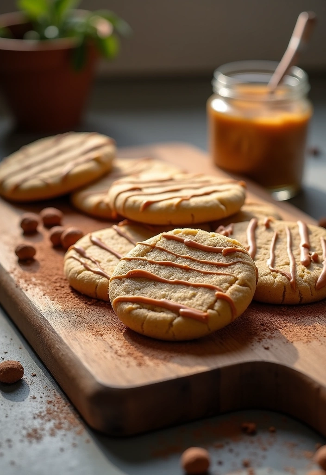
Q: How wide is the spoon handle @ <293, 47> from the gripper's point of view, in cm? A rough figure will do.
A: It measures about 1 centimetre.
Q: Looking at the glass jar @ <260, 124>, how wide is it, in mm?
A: About 75 millimetres, judging by the image.
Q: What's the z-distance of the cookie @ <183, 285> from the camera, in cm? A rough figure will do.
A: I'd estimate 48 centimetres.
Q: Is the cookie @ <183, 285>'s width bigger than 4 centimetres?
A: Yep
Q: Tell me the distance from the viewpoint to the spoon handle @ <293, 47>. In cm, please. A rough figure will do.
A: Roughly 65 centimetres from the viewpoint.
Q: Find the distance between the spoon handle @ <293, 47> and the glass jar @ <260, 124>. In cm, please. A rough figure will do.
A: About 6 centimetres.
